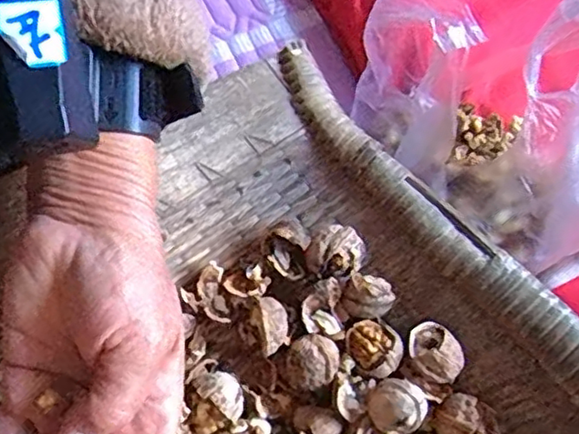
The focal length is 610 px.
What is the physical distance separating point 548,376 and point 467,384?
2.00 inches

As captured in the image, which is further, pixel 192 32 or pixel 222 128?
pixel 222 128

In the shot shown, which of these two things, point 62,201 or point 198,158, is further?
point 198,158

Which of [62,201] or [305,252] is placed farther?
[305,252]

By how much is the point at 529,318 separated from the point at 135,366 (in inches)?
8.66

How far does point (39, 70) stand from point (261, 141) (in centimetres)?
16.4

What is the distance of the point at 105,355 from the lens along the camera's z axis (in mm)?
227

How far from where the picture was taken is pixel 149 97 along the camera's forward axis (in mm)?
274

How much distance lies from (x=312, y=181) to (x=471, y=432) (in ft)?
0.559

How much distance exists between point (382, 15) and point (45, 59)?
19.9 centimetres

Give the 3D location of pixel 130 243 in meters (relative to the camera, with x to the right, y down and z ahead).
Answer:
(-0.064, 0.011, 0.246)

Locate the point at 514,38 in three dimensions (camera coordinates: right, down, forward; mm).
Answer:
(154, -122, 415)

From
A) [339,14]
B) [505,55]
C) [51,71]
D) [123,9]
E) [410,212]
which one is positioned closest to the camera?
[51,71]

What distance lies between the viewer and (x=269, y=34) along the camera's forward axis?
522 mm

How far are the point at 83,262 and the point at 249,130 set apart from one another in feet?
0.506

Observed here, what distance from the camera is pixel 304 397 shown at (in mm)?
351

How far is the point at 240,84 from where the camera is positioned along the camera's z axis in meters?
0.375

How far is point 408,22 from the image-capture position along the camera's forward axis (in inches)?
12.67

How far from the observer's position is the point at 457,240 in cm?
34.9

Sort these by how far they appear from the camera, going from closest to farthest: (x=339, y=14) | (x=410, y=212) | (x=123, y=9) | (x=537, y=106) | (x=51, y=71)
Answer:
(x=51, y=71), (x=123, y=9), (x=537, y=106), (x=410, y=212), (x=339, y=14)

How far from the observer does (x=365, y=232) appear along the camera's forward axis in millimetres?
371

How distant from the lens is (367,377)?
1.121ft

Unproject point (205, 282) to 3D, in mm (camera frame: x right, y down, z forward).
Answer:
(-47, 37, 339)
